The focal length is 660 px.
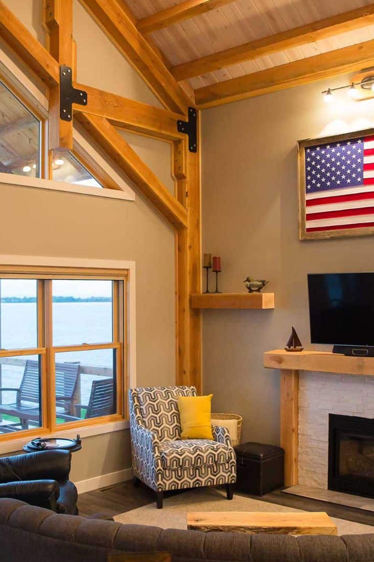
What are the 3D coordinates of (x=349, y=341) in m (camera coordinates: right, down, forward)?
(1.40, 0.52, 5.77)

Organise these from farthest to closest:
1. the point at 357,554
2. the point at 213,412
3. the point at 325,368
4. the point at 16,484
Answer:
1. the point at 213,412
2. the point at 325,368
3. the point at 16,484
4. the point at 357,554

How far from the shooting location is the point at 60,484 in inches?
172

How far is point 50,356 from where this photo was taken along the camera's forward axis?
5686 millimetres

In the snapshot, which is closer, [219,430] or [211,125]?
[219,430]

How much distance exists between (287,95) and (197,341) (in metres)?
2.66

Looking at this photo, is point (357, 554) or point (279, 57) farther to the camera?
point (279, 57)

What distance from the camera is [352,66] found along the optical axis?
5887 mm

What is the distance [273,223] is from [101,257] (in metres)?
1.73

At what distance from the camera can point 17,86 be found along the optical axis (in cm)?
544

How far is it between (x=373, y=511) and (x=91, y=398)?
102 inches

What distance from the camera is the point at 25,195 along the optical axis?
212 inches

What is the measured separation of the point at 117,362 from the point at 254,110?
9.34ft

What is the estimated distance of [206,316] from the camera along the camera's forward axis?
23.0 ft

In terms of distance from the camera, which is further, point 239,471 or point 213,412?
point 213,412

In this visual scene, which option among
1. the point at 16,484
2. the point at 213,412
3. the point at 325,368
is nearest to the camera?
the point at 16,484

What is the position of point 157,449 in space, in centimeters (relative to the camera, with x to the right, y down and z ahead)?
(-24, 137, 543)

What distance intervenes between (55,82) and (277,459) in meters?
3.83

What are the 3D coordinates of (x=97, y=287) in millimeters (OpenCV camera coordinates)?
(-843, 56, 6158)

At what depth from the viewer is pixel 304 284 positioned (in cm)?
625

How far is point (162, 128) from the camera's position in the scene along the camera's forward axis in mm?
6658

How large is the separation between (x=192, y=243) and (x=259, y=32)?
7.23 feet

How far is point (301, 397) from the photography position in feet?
20.3
